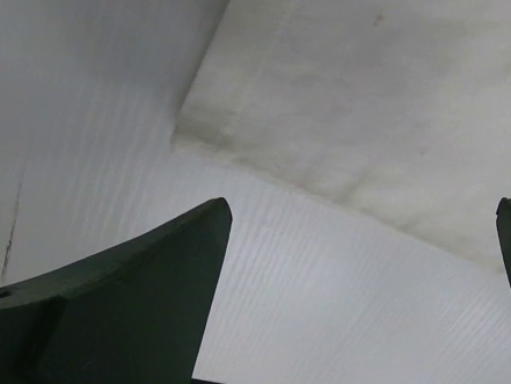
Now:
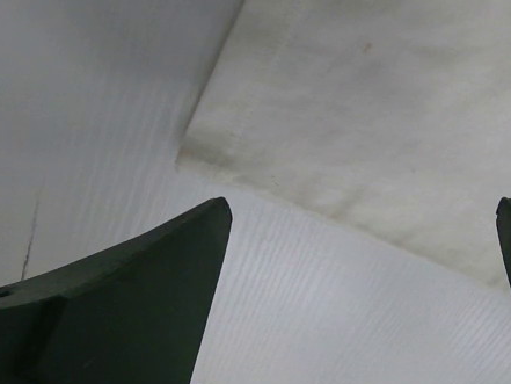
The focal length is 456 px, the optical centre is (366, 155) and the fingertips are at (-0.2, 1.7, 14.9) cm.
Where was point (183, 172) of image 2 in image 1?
[178, 152]
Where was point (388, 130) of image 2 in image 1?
[397, 109]
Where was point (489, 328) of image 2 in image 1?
[493, 317]
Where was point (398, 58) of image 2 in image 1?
[409, 32]
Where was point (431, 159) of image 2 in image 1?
[442, 141]
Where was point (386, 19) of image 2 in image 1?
out of view
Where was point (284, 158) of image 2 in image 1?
[286, 138]
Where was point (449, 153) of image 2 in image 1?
[460, 135]
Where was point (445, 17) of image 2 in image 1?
out of view
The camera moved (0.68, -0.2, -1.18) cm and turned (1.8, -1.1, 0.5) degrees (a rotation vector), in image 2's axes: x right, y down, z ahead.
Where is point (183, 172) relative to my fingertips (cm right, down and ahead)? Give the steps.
Same point in image 1: (178, 152)
Lens distortion: small
Without the rotation = (178, 152) rotated by (-1.8, 1.1, -0.5) degrees = (188, 168)
Parallax in x = 188 − 183 = 5 px, too small to triangulate
Depth by eye ≈ 20.0 cm
Right of the camera = (x − centre x) × depth / focal length = (183 − 366) × 20.0 / 456 = -8.0 cm
Down from the camera = (y − centre y) × depth / focal length = (172 − 155) × 20.0 / 456 = 0.7 cm
From the fingertips = (right, down, depth) − fingertips = (-8.0, 0.7, 20.0) − (-0.2, 1.7, 14.9) = (-7.8, -1.0, 5.1) cm
If I closed now, would that point be between the fingertips? no
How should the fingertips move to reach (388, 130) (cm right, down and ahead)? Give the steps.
Same point in image 1: (397, 109)
Lens distortion: small
Without the rotation = (397, 109) rotated by (-1.8, 1.1, -0.5) degrees = (405, 123)
Parallax in x = 405 − 388 = 17 px
Pixels from centre = 405 − 366 = 39 px
Depth = (focal length × move right − pixels from centre × move ahead) / parallax = (456 × 0.68 − 39 × (-1.18)) / 17 = (310.08 − (-46.02)) / 17 = 356.1 / 17 = 20.9 cm
Right of the camera = (x − centre x) × depth / focal length = (388 − 366) × 20.9 / 456 = 1.0 cm
Down from the camera = (y − centre y) × depth / focal length = (130 − 155) × 20.9 / 456 = -1.1 cm
From the fingertips = (right, down, depth) − fingertips = (1.0, -1.1, 20.9) − (-0.2, 1.7, 14.9) = (1.2, -2.8, 6.0) cm
If I closed now, would that point be between the fingertips? no
